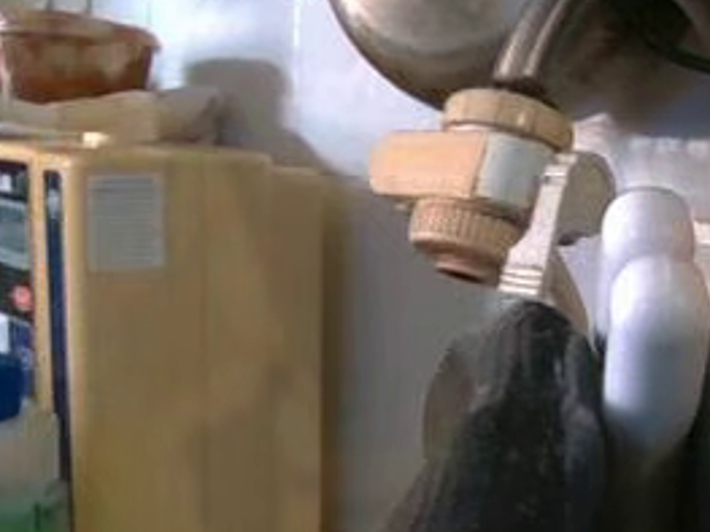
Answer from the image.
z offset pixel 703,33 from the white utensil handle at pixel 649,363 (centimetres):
34.2
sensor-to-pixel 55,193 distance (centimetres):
57.2
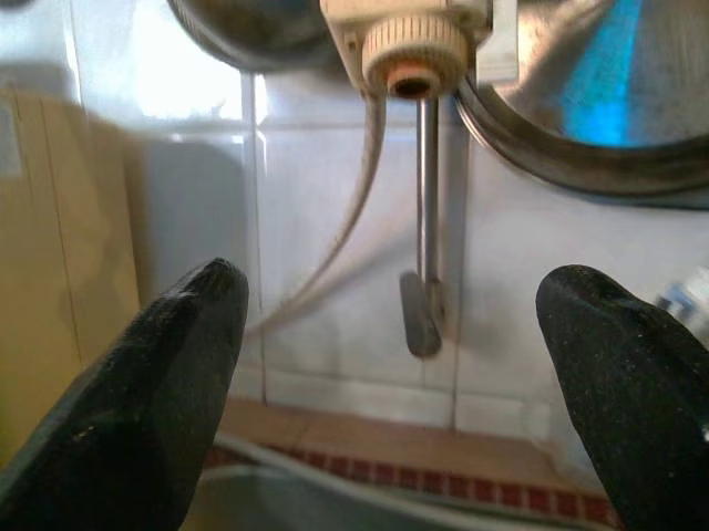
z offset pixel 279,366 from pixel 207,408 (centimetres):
37.6
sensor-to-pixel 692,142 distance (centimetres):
26.8
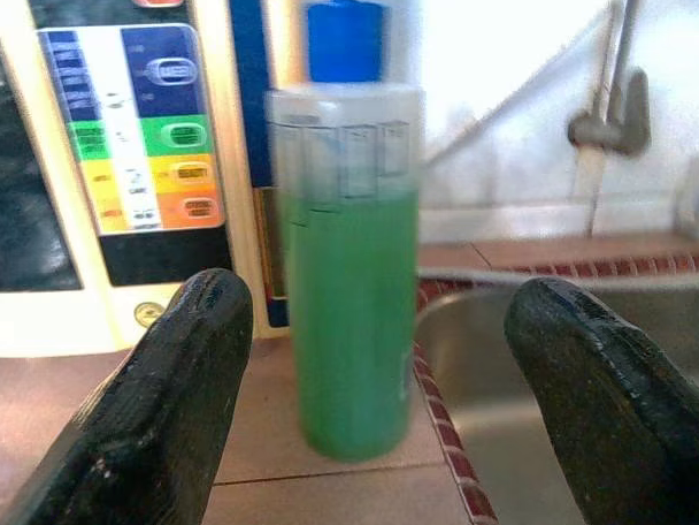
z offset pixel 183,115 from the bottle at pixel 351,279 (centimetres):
3.7
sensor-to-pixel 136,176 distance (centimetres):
23.4
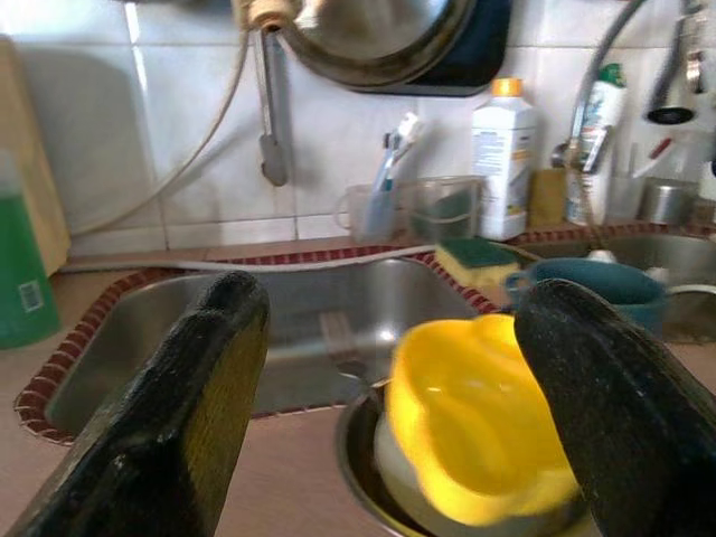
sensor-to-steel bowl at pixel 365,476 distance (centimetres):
24.9
